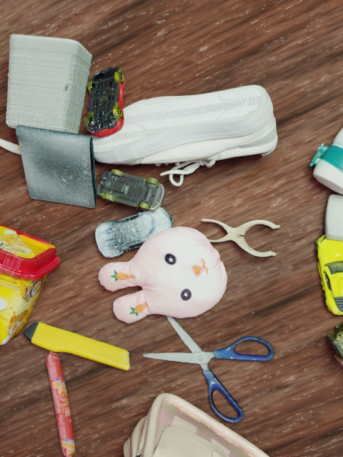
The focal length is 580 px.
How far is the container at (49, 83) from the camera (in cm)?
75.7
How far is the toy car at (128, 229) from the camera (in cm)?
76.6
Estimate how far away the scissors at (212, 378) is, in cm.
75.9
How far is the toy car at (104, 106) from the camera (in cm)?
75.7
